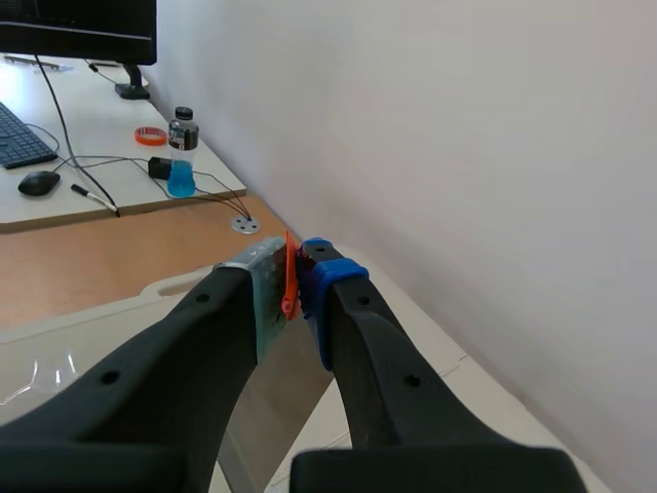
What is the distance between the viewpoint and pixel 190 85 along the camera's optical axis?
4.271 feet

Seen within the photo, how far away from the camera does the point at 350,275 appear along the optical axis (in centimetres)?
10.2

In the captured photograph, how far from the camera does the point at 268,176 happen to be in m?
1.075

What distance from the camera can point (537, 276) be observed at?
58.7 cm

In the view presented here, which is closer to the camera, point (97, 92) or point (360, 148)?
point (360, 148)

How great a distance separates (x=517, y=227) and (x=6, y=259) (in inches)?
35.76

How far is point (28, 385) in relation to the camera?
372mm

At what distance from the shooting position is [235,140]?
45.75 inches

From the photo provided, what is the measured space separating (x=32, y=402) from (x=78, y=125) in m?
1.061

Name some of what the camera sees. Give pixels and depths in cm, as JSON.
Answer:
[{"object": "side desk", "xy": [111, 142], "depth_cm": 114.4}, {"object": "orange handle", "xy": [290, 275], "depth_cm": 12.4}]

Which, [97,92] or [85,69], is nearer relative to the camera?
[97,92]

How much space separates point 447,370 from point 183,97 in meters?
1.268

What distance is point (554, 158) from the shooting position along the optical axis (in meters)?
0.534

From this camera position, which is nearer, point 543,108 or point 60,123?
point 543,108

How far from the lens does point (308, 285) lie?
114 mm

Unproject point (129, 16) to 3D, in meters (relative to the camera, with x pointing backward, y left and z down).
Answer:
(-1.148, 0.594, -0.658)

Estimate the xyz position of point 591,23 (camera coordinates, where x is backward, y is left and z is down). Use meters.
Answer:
(-0.470, -0.305, -0.262)

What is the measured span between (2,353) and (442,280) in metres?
0.616
